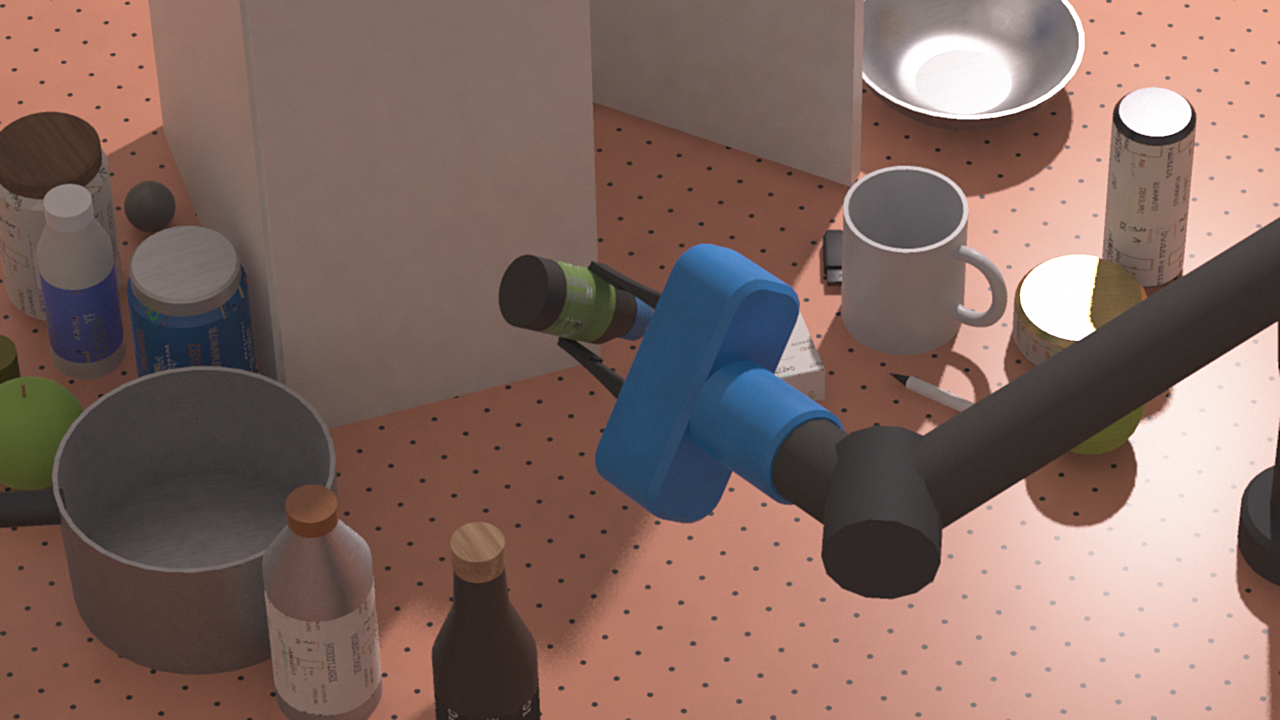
Point 396,385 appears at a camera distance of 3.01 m.
The range from the camera to the ball @ 149,206 is 3.12 m.
From where the picture was taken, the bottle @ 79,287 is about 3.00 m away.
The depth gap between point 350,654 and the farther point 1021,16 is 0.45 m.
The estimated distance from the bottle @ 79,287 to the jar @ 189,302 is 0.10 m.
In this image, the depth of point 1276,497 is roughly 2.89 m.
The jar @ 189,302 has a depth from the camera of 2.93 m.
